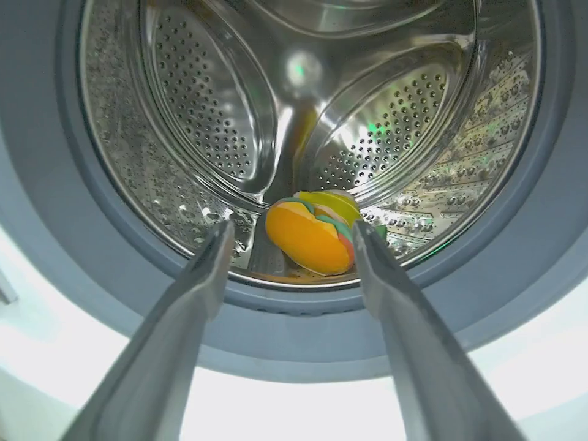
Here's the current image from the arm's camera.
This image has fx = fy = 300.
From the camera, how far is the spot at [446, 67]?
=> 0.451 meters.
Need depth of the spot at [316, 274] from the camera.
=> 0.438 meters.
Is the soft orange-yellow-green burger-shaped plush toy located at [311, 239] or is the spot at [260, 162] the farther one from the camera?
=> The spot at [260, 162].
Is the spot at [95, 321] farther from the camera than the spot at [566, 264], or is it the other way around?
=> The spot at [95, 321].
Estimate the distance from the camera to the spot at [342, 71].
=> 0.463 meters.
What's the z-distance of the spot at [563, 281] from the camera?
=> 0.165 meters.
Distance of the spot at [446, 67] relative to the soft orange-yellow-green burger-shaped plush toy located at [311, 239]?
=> 0.339 meters.
